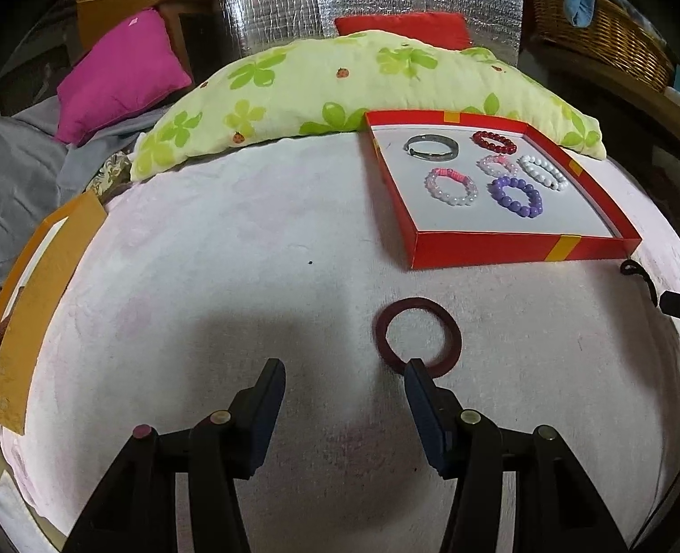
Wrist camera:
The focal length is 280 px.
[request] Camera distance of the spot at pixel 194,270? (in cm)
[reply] Relative to the camera, the spot at pixel 194,270 sits at a depth of 20.1 cm.
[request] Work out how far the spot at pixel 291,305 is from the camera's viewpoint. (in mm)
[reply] Seen from the camera, the spot at pixel 291,305 lies at a depth of 172 mm.
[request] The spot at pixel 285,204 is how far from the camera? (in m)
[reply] Relative to the camera, the spot at pixel 285,204 sits at a depth of 0.244 m.
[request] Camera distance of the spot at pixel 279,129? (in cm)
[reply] The camera sees the spot at pixel 279,129 at a depth of 34.3 cm.
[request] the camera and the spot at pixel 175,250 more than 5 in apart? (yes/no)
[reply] Yes.
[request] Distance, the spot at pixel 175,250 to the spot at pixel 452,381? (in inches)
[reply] A straight line from the spot at pixel 175,250 to the spot at pixel 452,381 would be 9.6 in long.
